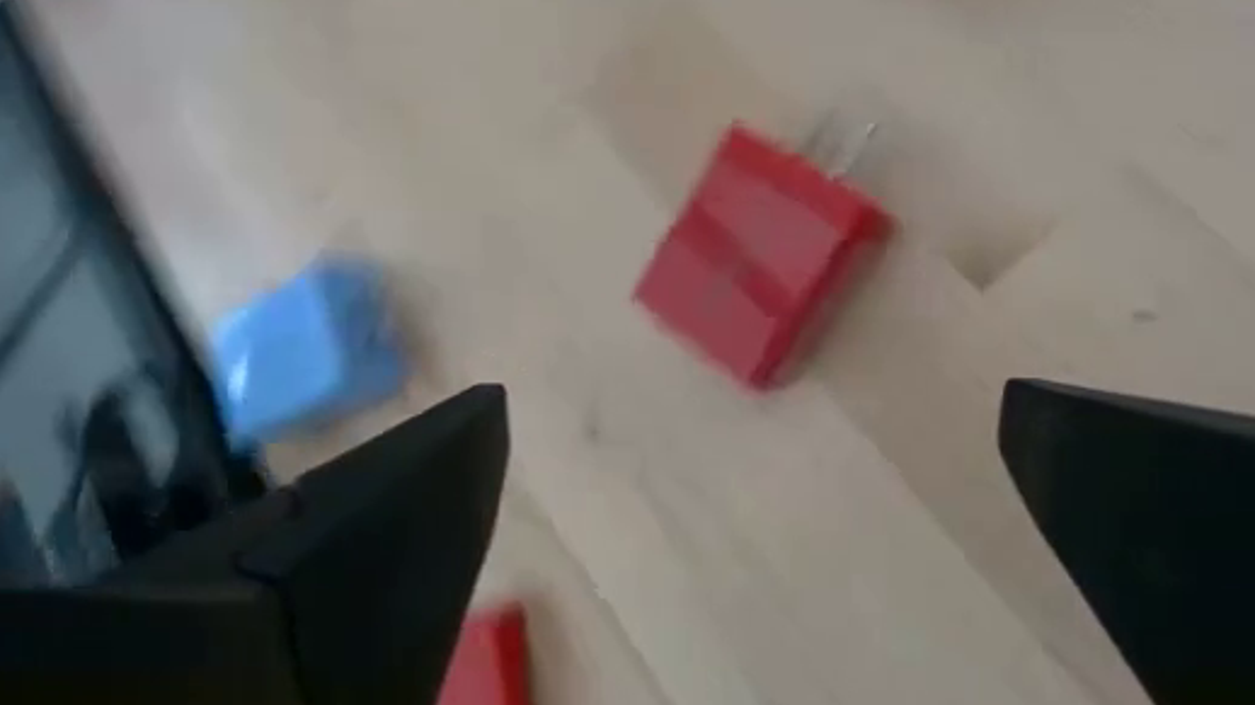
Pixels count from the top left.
How wide is the red block, so I know how far to open the claw? -> 4.4 centimetres
what is distance of the red block to the camera -> 19.7 centimetres
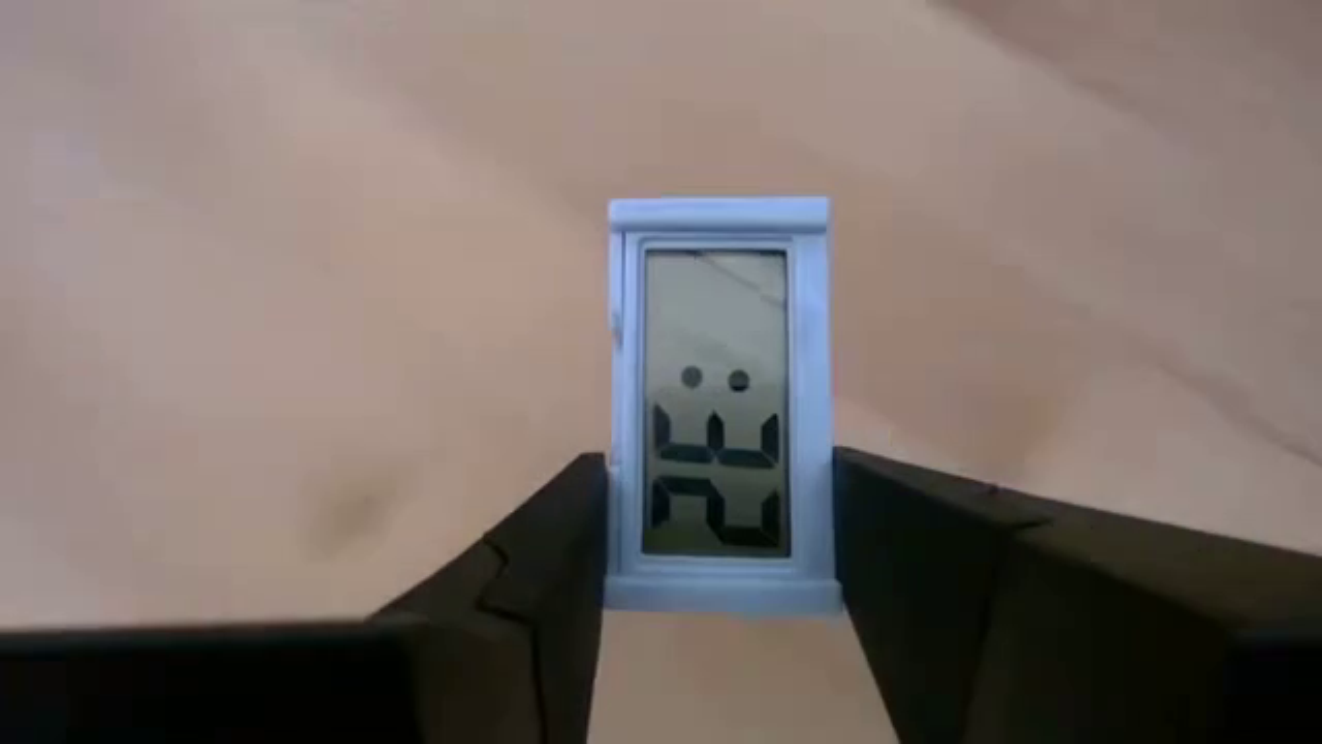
How wide is the small digit display, so I know how far to open the claw? -> 3.2 centimetres
what is distance of the small digit display to the camera -> 10.0 centimetres
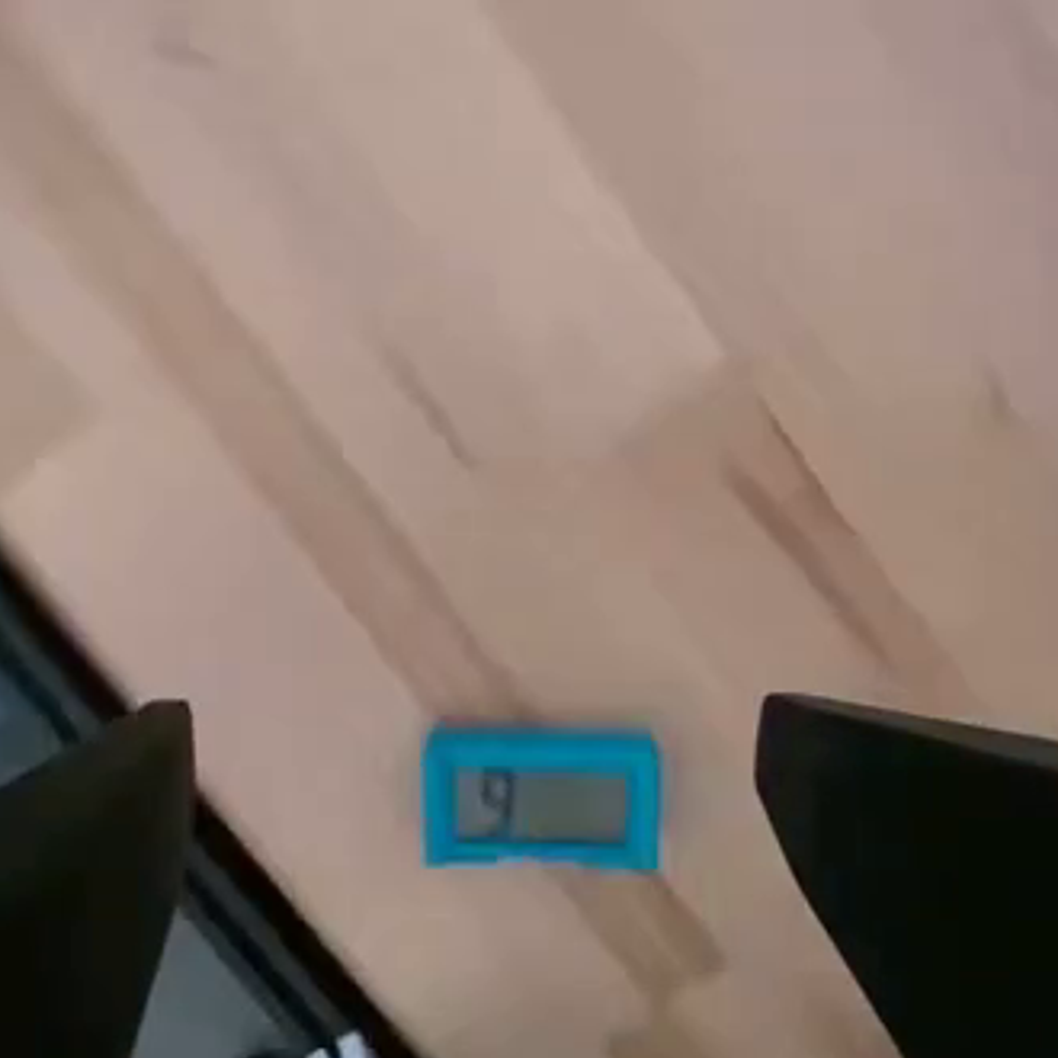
How wide is the display, so I know how far to open the claw? -> 3.6 centimetres
what is distance of the display to the camera -> 27.9 centimetres
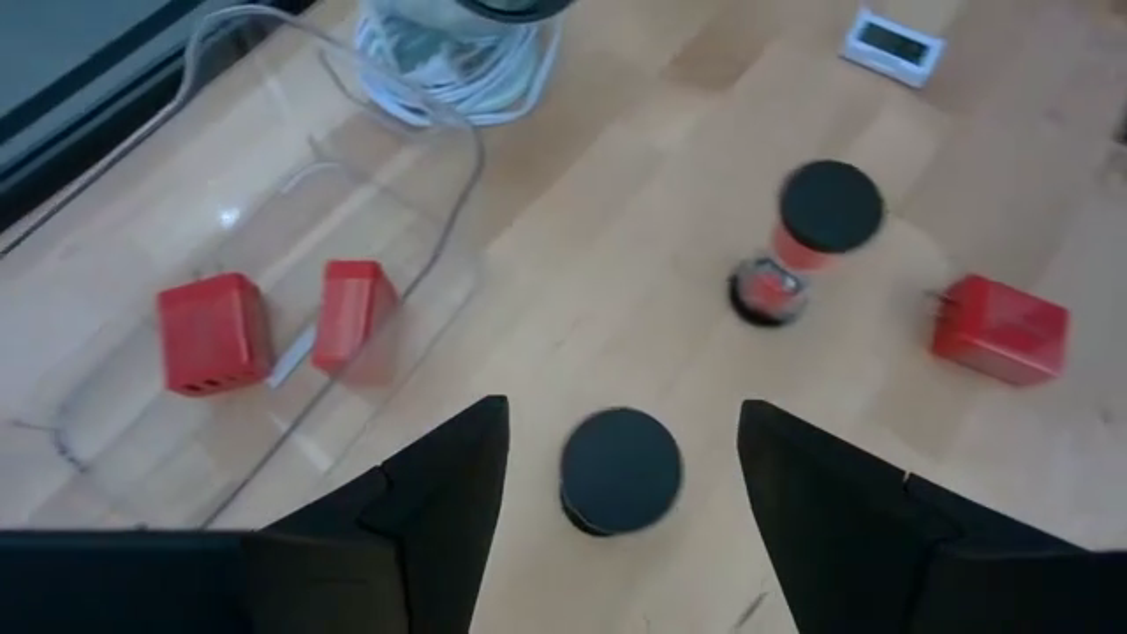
How wide is the short black-capped cylinder, so I know how far to open the claw? -> 4.6 centimetres
what is distance of the short black-capped cylinder to the camera -> 21.1 centimetres
